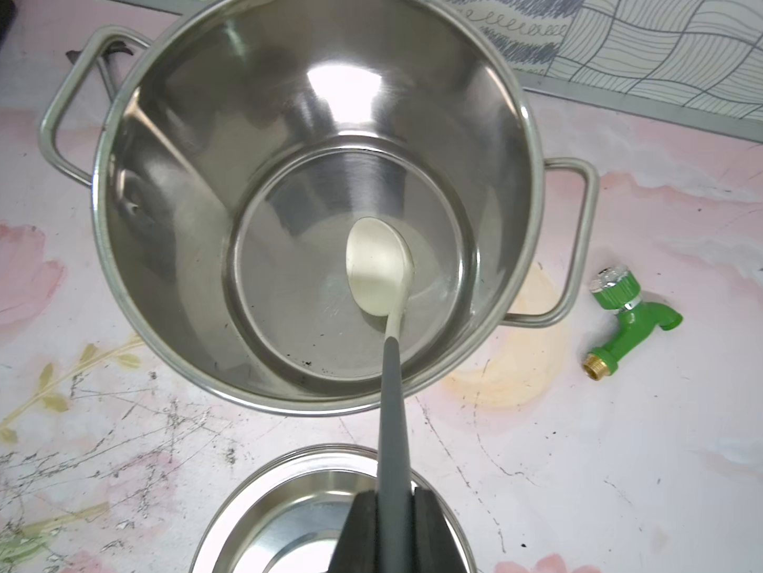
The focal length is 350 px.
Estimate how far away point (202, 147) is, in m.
0.285
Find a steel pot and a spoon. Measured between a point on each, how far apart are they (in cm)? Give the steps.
Steel pot: pixel (219, 109), depth ≈ 27.8 cm
Spoon: pixel (380, 268), depth ≈ 29.3 cm
Difference in the image plane ≈ 17.1 cm
Depth difference = 29.3 − 27.8 = 1.5 cm
Total distance = √(difference in the image plane² + depth difference²) = √(17.1² + 1.5²) = 17.2 cm
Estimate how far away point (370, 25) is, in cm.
25.8
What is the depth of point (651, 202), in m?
0.385
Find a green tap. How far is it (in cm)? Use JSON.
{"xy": [627, 322], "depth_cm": 34.2}
